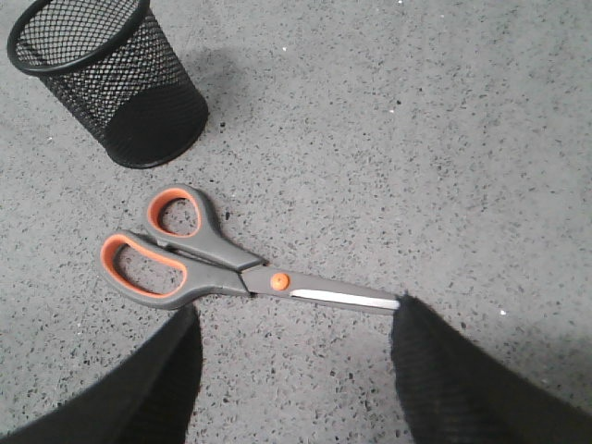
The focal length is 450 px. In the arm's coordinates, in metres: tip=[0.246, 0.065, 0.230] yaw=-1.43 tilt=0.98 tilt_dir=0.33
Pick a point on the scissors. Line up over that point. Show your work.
Scissors: pixel (218, 267)
Where the gripper would land: (371, 415)
Error right in the image ≈ -0.075 m
Error up in the image ≈ 0.080 m
Image right, in the arm's axes = (cos(yaw), sin(yaw)) = (cos(-1.43), sin(-1.43)) = (0.140, -0.990)
Image up, in the arm's axes = (-sin(yaw), cos(yaw)) = (0.990, 0.140)
Move = error right × image right + error up × image up = -0.075 × (0.140, -0.990) + 0.080 × (0.990, 0.140) = (0.069, 0.085) m
Target = tip + move = (0.246, 0.065) + (0.069, 0.085) = (0.315, 0.150) m
Distance to move = √(0.069² + 0.085²) = 0.109 m
Lined up to begin with (within 0.02 m)? 0.109 ≥ 0.02, so no
